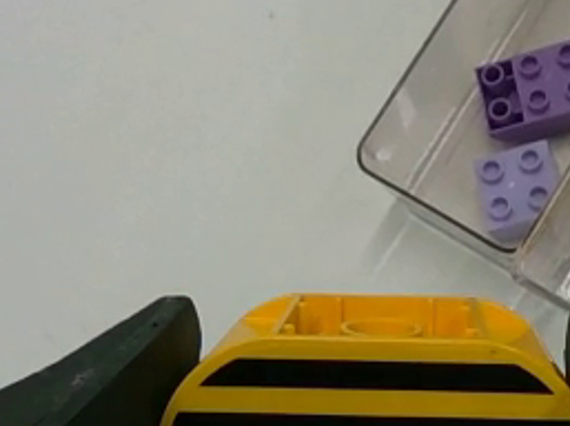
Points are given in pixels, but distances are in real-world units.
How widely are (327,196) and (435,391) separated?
0.911 ft

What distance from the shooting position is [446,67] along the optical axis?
1.273 feet

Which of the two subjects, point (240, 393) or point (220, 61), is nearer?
point (240, 393)

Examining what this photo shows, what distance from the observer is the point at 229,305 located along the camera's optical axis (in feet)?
1.32

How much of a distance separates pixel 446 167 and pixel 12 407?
29.4 centimetres

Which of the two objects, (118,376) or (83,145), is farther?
(83,145)

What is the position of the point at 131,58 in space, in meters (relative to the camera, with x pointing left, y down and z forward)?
(0.078, -0.080, 0.466)

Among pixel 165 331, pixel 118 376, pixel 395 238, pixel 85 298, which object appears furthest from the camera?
pixel 85 298

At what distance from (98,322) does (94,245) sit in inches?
1.55

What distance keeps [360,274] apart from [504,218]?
0.07 meters

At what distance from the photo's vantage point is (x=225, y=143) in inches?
16.83

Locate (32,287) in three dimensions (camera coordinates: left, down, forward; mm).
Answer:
(124, 37, 453)

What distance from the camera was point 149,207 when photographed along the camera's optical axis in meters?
0.44

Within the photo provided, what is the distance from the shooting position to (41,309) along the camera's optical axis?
447mm

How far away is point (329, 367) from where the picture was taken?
122mm

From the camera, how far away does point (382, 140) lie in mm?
392

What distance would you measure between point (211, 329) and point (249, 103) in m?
0.11

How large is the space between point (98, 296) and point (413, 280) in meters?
0.16

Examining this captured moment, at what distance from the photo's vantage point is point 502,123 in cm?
34.5

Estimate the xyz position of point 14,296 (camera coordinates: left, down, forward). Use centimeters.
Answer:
(13.3, 4.2, 45.6)

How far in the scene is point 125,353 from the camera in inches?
4.77

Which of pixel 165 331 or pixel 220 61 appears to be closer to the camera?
pixel 165 331

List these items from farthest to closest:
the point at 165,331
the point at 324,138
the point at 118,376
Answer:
the point at 324,138, the point at 165,331, the point at 118,376
